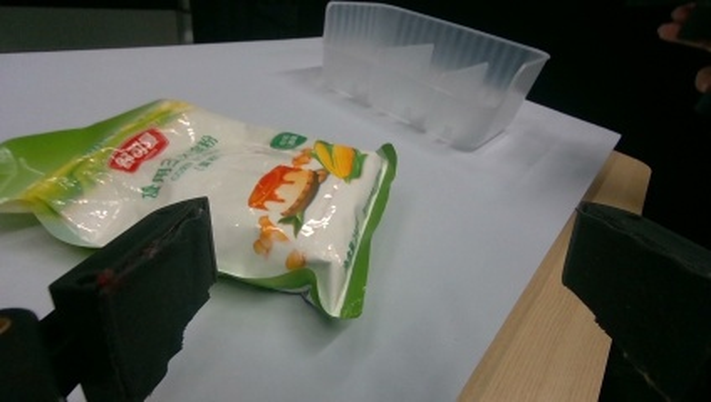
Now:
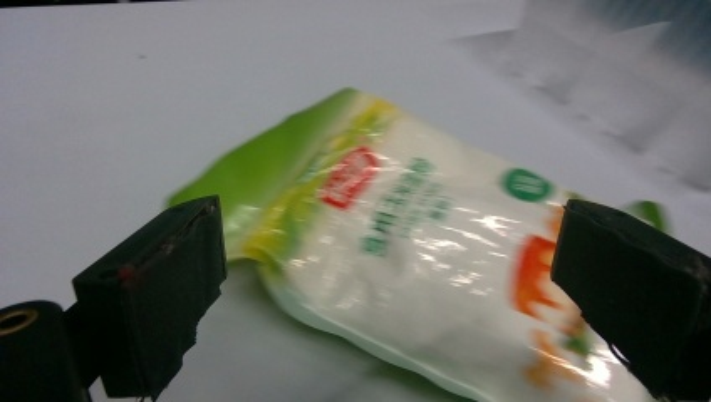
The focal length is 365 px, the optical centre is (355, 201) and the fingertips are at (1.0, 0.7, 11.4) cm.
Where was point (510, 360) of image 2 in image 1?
[244, 240]
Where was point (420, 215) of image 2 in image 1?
[191, 166]
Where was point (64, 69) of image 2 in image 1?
out of view
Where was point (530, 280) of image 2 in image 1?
[270, 190]
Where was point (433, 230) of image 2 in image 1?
[199, 173]
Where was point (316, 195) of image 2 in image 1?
[101, 162]
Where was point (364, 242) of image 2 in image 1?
[143, 190]
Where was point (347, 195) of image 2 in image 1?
[133, 162]
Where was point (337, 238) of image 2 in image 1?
[118, 189]
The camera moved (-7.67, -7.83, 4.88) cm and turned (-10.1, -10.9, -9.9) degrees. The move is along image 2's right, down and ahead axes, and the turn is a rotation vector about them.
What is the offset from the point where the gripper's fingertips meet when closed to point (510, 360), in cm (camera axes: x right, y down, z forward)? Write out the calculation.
Match in image 1: (244, 240)
Lens distortion: small
Without the rotation = (244, 240) rotated by (10.1, 10.9, 9.9) degrees = (317, 162)
Shift in y = 162 - 360 = -198 px
Pixels from centre = 162 - 201 = -39 px
Depth = (focal length · move down - pixels from centre · move ahead) / shift = (365 · (-7.83) - (-39) · 4.88) / (-198) = (-2857.95 - (-190.32)) / (-198) = -2667.63 / (-198) = 13.5 cm
Right of the camera = (x - centre x) · depth / focal length = (510 - 355) · 13.5 / 365 = 5.7 cm
Down from the camera = (y - centre y) · depth / focal length = (360 - 201) · 13.5 / 365 = 5.9 cm
Offset = (right, down, depth) - fingertips = (5.7, 5.9, 13.5) - (1.0, 0.7, 11.4) = (4.7, 5.2, 2.1) cm
If I closed now, would that point be between the fingertips? no
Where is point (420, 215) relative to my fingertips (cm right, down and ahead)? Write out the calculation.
Match in image 1: (191, 166)
Lens distortion: small
Without the rotation = (191, 166) rotated by (10.1, 10.9, 9.9) degrees = (278, 82)
Shift in x = 278 - 420 = -142 px
Pixels from centre = 278 - 355 = -77 px
Depth = (focal length · move right - pixels from centre · move ahead) / shift = (365 · (-7.67) - (-77) · 4.88) / (-142) = (-2799.55 - (-375.76)) / (-142) = -2423.79 / (-142) = 17.1 cm
Right of the camera = (x - centre x) · depth / focal length = (420 - 355) · 17.1 / 365 = 3.0 cm
Down from the camera = (y - centre y) · depth / focal length = (215 - 201) · 17.1 / 365 = 0.7 cm
Offset = (right, down, depth) - fingertips = (3.0, 0.7, 17.1) - (1.0, 0.7, 11.4) = (2.0, 0.0, 5.7) cm
If I closed now, would that point be between the fingertips? no
